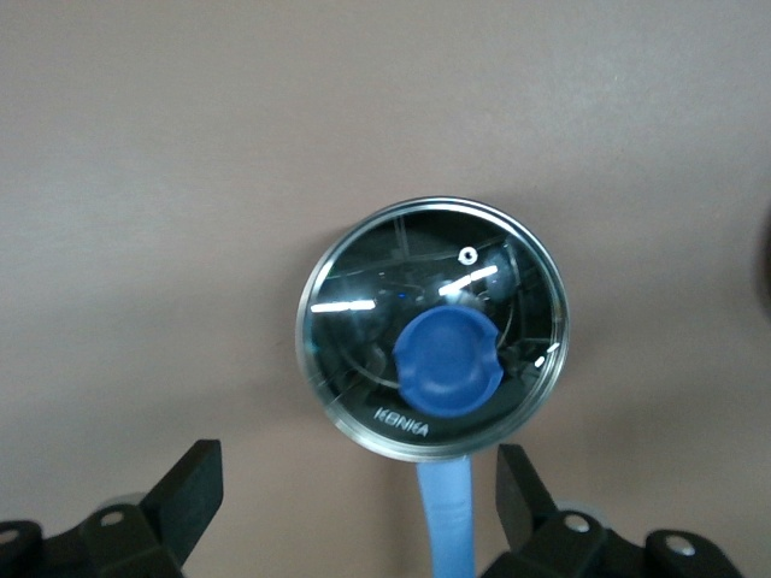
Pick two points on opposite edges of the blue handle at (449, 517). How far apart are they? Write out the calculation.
True size ≈ 3.2 cm
Endpoints: (425, 519), (472, 517)
Size in the image = sqrt((472 - 425)^2 + (519 - 517)^2) = 47 px
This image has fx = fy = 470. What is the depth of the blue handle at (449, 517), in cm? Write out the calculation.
Depth = focal length * true size / size in the image = 470 * 3.2 / 47 = 32.0 cm
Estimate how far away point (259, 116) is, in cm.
34.1
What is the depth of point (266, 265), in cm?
36.2
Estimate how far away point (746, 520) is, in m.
0.430
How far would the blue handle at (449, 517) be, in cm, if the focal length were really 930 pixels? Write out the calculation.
Depth = focal length * true size / size in the image = 930 * 3.2 / 47 = 63.3 cm
